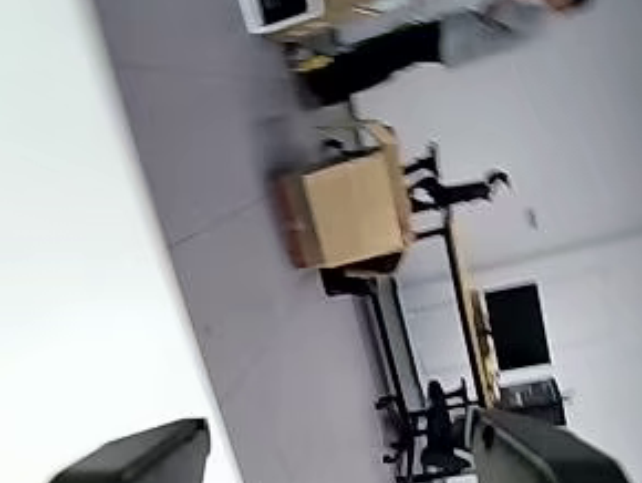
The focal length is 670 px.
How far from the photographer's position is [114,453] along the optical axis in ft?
0.27

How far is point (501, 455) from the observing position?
0.08 meters

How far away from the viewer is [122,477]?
0.239ft

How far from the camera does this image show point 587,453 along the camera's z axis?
72mm
